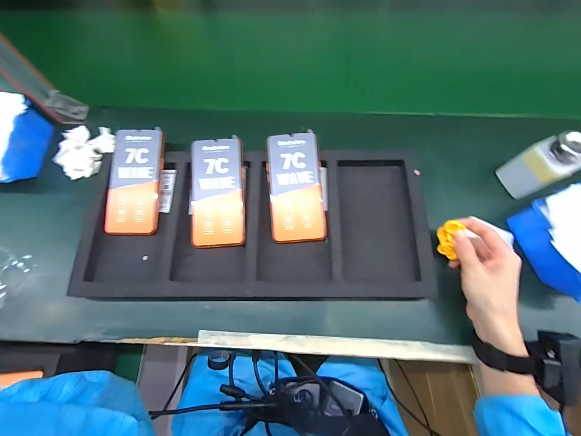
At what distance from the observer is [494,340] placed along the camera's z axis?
32.1 centimetres

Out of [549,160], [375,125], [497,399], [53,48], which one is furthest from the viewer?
[53,48]

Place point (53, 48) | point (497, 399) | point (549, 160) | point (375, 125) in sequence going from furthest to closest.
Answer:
point (53, 48), point (375, 125), point (549, 160), point (497, 399)

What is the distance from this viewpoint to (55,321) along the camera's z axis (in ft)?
1.249

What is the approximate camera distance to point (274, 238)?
404 millimetres

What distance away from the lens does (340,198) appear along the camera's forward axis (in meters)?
0.411

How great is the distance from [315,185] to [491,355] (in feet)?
0.964

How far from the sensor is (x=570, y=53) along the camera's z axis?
82.0 centimetres

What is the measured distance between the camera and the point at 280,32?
1.437 meters

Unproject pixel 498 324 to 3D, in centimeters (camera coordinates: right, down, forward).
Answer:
(23.5, 12.1, 31.8)

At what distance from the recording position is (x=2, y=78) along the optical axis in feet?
1.311

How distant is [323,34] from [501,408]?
1.634 m

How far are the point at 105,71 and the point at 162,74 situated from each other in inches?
13.85

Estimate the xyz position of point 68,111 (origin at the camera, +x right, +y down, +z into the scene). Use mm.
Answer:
(-390, -188, 496)

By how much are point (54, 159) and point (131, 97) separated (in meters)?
1.340

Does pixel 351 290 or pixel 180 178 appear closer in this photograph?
pixel 351 290

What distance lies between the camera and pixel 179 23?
1.411 meters

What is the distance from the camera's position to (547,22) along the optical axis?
0.863 m

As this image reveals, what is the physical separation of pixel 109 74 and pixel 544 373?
5.728ft

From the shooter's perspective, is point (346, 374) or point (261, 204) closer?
point (261, 204)

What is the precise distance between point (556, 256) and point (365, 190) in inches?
9.73

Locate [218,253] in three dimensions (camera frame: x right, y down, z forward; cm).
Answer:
(-10.2, 5.0, 39.9)
